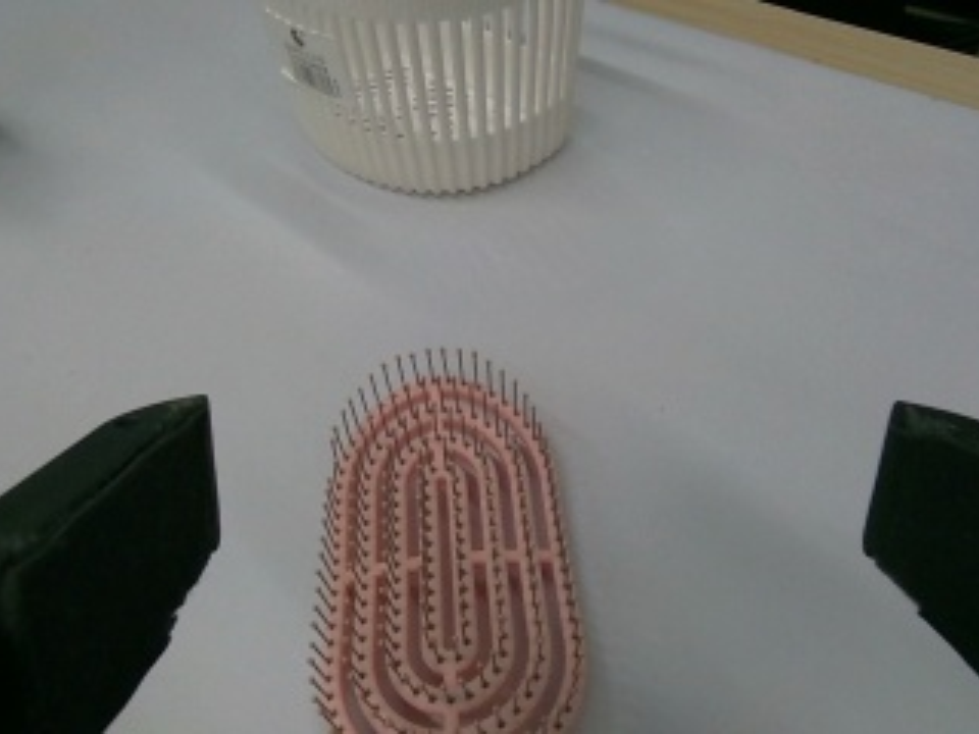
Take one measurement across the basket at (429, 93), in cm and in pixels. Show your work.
Actual span ~ 12.4 cm
Opposite edges: (295, 97), (570, 97)
Span in the image = 570 - 295 = 275 px
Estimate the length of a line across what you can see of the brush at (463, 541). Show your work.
Actual span ~ 7.4 cm
Opposite edges: (322, 541), (564, 541)
Span in the image = 564 - 322 = 242 px
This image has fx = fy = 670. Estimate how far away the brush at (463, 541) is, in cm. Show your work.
Depth = focal length * actual span / span in the image = 670 * 7.4 / 242 = 20.5 cm
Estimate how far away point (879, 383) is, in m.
0.227
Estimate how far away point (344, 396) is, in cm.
24.2
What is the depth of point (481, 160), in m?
0.292
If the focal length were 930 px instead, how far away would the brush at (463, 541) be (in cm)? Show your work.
Depth = focal length * actual span / span in the image = 930 * 7.4 / 242 = 28.4 cm
